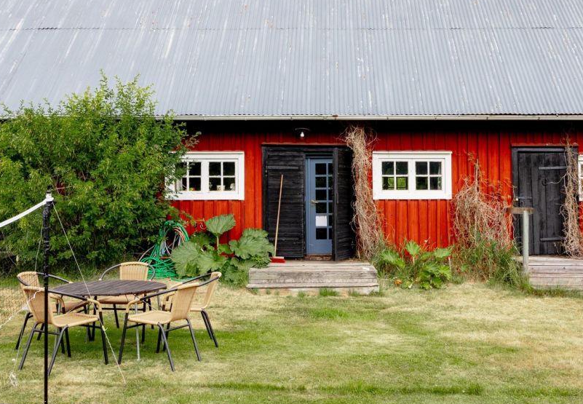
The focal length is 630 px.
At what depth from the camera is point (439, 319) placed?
24.4ft

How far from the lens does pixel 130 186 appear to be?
9.44m

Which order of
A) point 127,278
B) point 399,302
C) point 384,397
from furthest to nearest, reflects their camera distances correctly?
point 399,302
point 127,278
point 384,397

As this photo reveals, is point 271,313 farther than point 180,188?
No

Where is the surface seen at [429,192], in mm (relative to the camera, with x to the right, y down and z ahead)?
(2400, -163, 10755)

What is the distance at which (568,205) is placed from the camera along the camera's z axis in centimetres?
1040

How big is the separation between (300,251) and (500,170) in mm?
3729

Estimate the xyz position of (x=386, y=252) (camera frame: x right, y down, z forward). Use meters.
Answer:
(1.51, 0.81, 9.98)

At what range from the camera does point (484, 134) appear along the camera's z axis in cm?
1068

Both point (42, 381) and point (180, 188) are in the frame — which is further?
point (180, 188)

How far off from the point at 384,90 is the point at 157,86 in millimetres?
4009

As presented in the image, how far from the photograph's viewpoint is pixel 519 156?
10599 millimetres

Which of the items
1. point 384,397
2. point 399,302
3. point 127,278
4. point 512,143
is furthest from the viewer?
point 512,143

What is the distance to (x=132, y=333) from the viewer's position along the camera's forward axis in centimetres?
686

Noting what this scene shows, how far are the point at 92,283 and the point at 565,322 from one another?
5.20m

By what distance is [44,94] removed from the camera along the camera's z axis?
11.3 meters

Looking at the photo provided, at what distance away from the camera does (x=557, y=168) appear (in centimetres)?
1050

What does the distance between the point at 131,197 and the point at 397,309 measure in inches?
167

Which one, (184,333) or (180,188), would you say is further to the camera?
(180,188)

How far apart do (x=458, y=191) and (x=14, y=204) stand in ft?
22.7

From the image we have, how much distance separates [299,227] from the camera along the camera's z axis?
1079 cm

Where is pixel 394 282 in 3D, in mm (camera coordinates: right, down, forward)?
(1583, 1242, 9627)

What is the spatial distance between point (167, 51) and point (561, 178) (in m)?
7.59
